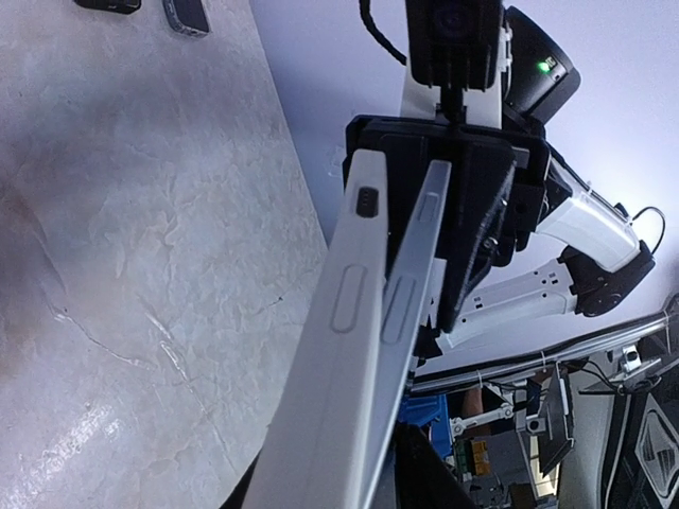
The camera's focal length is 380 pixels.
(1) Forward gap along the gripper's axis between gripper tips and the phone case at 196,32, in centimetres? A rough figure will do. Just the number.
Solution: 33
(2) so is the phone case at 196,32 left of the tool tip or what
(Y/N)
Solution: Y
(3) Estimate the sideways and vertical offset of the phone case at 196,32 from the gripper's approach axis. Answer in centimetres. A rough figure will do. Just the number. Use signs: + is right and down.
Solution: -15, -15
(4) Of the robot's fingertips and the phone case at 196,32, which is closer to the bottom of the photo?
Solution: the robot's fingertips
